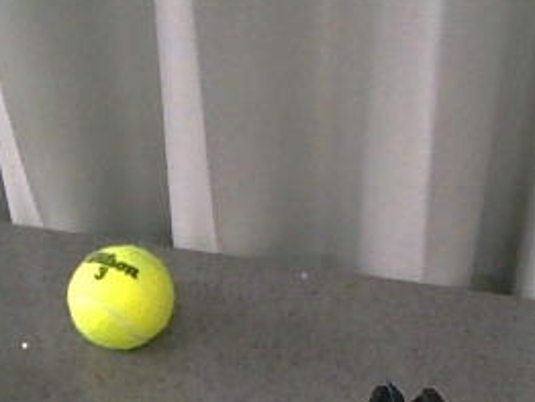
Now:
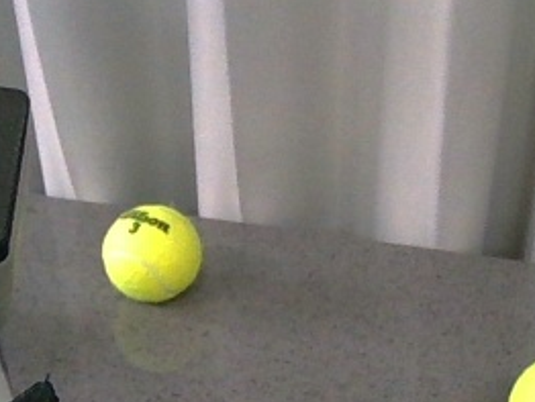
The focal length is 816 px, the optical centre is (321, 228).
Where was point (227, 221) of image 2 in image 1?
[203, 252]
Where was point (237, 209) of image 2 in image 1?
[213, 238]
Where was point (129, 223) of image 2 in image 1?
[95, 268]
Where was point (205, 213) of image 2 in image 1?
[179, 243]
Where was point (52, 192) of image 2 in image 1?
[17, 219]
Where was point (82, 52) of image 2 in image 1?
[45, 75]
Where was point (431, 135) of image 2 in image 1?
[418, 167]
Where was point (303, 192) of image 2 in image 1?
[282, 221]
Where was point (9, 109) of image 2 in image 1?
moved
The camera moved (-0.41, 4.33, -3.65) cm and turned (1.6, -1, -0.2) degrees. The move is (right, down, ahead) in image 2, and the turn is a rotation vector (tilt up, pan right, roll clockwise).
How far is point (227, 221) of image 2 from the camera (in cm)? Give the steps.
In image 1: (203, 252)
Lens distortion: small
Corrected for the turn = (203, 252) rotated by (-1.6, 1, 0.2) degrees = (217, 274)
Shift in y = 274 - 221 = 53 px
Pixels from centre = 274 - 228 = 46 px
Depth = (focal length * move down - pixels from centre * move ahead) / shift = (816 * 4.33 - 46 * (-3.65)) / 53 = (3533.28 - (-167.9)) / 53 = 3701.18 / 53 = 69.8 cm
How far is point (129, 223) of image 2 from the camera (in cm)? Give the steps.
In image 1: (95, 268)
Lens distortion: small
Corrected for the turn = (95, 268) rotated by (-1.6, 1, 0.2) degrees = (110, 290)
Shift in y = 290 - 223 = 67 px
Pixels from centre = 290 - 228 = 62 px
Depth = (focal length * move down - pixels from centre * move ahead) / shift = (816 * 4.33 - 62 * (-3.65)) / 67 = (3533.28 - (-226.3)) / 67 = 3759.58 / 67 = 56.1 cm
